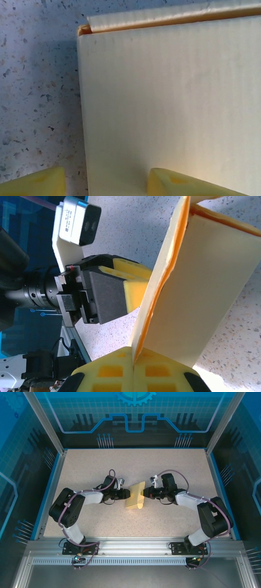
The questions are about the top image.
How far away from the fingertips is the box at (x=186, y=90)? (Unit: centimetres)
5.1
